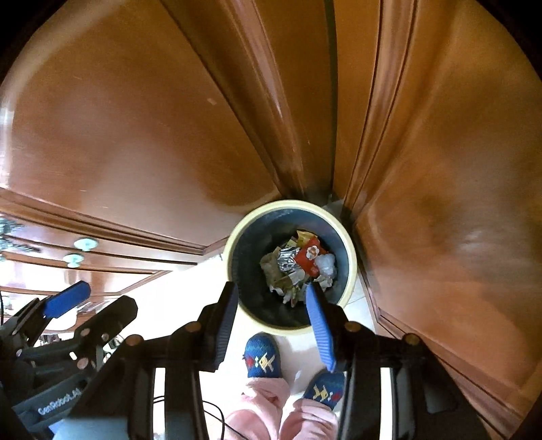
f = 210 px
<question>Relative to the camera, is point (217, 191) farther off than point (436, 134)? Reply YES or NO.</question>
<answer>YES.</answer>
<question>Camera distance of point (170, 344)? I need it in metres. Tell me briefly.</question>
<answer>Maybe 0.063 metres.</answer>
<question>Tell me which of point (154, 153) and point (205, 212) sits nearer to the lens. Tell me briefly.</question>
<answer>Point (154, 153) sits closer.</answer>
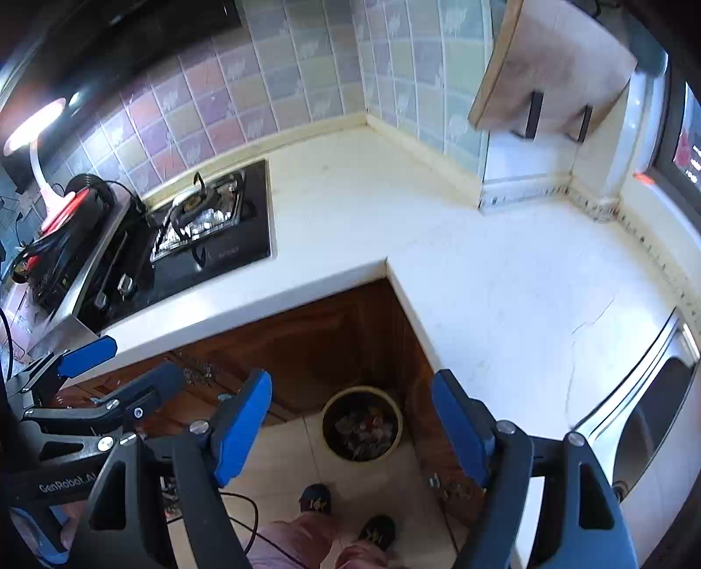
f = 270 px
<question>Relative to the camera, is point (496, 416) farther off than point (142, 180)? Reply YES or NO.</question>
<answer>NO.</answer>
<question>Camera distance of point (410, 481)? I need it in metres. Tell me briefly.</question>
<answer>Maybe 0.774 metres.</answer>
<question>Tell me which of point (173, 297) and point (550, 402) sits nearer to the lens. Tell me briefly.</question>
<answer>Point (550, 402) sits closer.</answer>
